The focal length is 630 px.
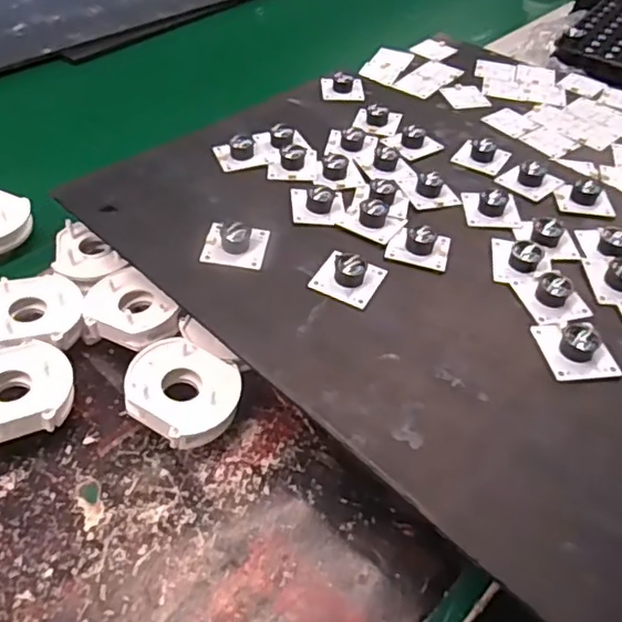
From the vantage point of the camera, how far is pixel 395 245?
0.471 metres

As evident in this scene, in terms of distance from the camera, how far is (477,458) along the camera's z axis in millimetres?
354

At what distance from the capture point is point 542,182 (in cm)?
54.4

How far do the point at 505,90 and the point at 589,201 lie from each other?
0.222 meters

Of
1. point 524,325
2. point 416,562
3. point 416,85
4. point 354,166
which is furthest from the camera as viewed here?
point 416,85

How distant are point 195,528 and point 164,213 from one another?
237mm

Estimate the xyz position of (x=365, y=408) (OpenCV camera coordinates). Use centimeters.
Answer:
(3.1, 5.6, 36.8)

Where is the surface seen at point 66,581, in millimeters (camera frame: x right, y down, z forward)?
(-133, 147, 345)

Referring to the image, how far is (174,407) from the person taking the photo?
0.383 m

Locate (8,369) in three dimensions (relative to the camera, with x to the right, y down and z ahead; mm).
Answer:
(-195, 37, 398)

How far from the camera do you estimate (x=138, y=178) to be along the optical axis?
50.4 cm

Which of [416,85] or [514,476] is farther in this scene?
[416,85]

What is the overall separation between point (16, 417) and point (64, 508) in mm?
61

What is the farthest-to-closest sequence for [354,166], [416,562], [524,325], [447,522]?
1. [354,166]
2. [524,325]
3. [416,562]
4. [447,522]

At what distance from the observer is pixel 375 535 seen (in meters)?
0.373

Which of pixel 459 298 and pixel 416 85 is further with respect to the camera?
pixel 416 85

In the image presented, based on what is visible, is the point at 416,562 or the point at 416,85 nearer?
the point at 416,562

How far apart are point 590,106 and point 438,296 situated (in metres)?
0.371

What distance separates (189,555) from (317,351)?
0.137 m

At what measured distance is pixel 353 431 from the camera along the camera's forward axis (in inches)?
14.13

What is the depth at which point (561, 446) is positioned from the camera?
0.366 metres

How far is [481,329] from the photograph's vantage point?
1.394 ft

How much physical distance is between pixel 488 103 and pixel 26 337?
51.4cm
